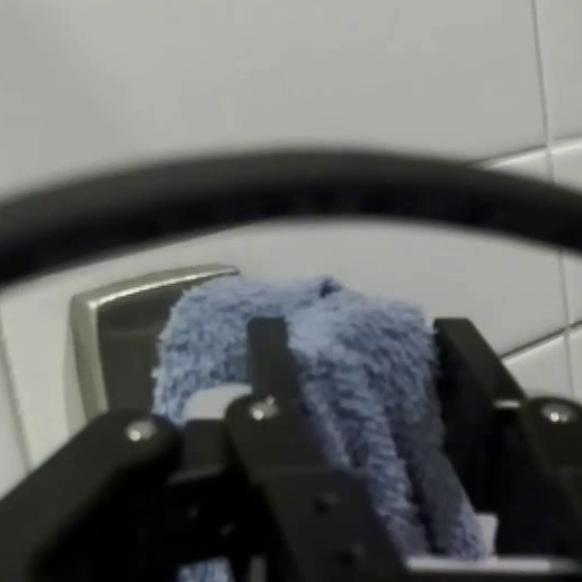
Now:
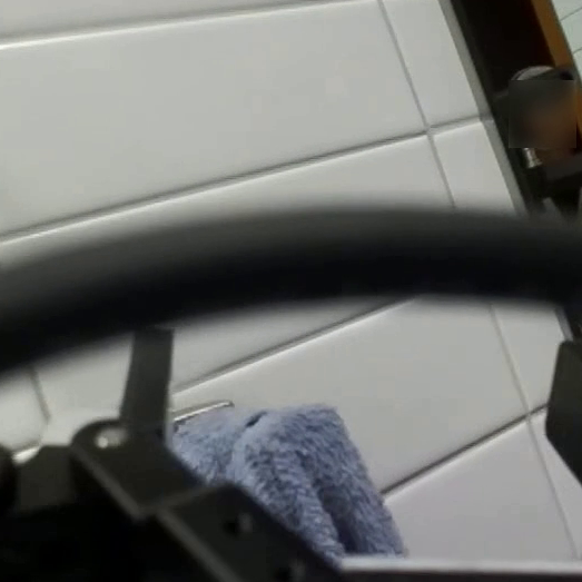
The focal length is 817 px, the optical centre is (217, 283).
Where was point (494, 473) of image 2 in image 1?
hidden
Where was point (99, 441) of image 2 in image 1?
on the gripper
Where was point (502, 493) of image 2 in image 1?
hidden
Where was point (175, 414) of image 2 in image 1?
[164, 273]
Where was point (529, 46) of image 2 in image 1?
out of view
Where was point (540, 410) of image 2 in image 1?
out of view
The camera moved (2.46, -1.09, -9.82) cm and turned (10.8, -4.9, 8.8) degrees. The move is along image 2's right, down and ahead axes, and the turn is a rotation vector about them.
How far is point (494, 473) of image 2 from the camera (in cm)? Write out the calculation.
In image 1: hidden, so can't triangulate
Estimated depth ≈ 39.9 cm
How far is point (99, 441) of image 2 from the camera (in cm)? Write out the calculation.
In image 1: it moves with the camera, so can't triangulate
Estimated depth ≈ 11.5 cm
